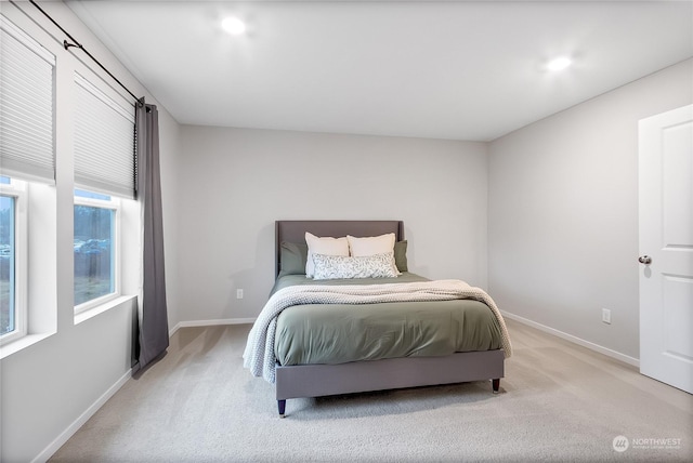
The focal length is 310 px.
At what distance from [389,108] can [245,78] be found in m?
1.43

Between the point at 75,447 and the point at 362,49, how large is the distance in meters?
2.87

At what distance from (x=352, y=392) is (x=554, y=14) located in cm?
256

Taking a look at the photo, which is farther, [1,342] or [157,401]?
[157,401]

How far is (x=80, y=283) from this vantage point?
2.04m

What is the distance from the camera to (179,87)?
106 inches

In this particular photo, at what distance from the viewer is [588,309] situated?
9.80 ft

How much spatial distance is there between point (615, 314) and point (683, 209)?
107 centimetres

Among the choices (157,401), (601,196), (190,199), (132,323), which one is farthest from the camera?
(190,199)

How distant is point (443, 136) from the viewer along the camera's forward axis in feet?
13.7

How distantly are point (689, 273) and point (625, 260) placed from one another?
1.83ft

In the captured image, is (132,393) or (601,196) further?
(601,196)

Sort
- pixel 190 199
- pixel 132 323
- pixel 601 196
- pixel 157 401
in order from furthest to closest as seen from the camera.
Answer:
pixel 190 199, pixel 601 196, pixel 132 323, pixel 157 401

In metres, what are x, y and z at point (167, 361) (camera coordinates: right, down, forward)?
(-1.54, 1.12, 2.65)

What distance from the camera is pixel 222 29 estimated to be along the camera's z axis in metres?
1.92

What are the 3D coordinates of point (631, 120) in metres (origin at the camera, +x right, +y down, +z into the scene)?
(2.42, -0.94, 2.61)

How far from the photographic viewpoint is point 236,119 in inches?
137

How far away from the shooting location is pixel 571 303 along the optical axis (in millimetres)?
3156

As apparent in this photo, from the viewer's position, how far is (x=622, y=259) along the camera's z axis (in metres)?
2.70

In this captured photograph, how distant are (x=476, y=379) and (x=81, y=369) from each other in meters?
2.45

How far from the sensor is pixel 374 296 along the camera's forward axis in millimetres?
2109

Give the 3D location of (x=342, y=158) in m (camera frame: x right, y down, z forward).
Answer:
(-0.05, -0.95, 4.01)

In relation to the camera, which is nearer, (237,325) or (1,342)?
(1,342)
